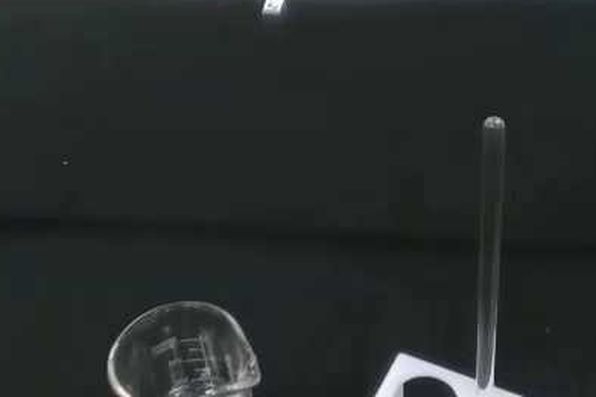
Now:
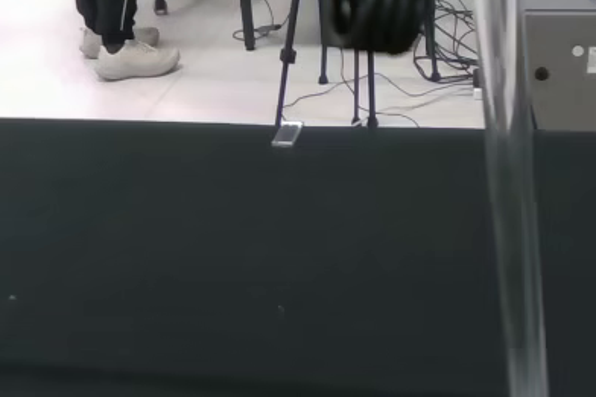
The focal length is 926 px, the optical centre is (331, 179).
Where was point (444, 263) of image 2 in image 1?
[413, 123]
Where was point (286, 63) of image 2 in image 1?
out of view
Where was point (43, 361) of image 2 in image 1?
[103, 216]
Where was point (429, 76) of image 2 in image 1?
out of view
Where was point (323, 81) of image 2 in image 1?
out of view
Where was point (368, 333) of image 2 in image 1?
[355, 185]
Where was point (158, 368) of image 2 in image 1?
[195, 219]
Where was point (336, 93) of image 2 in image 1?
out of view
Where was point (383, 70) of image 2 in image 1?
out of view
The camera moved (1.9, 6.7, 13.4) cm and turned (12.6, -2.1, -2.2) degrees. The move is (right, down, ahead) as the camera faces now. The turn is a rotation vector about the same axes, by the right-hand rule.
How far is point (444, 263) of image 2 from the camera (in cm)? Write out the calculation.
Same point in image 1: (413, 123)
Lens distortion: small
Without the rotation = (413, 123) rotated by (-12.6, 2.1, 2.2) degrees = (447, 332)
Shift in y = 332 − 263 = 69 px
Pixels from centre = 332 − 179 = 153 px
Depth = (focal length × move down − pixels from centre × move ahead) / shift = (926 × 6.7 − 153 × 13.4) / 69 = (6204.2 − 2050.2) / 69 = 4154 / 69 = 60.2 cm
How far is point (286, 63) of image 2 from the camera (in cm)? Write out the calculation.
Same point in image 1: out of view, so can't triangulate
Estimated depth ≈ 195.4 cm
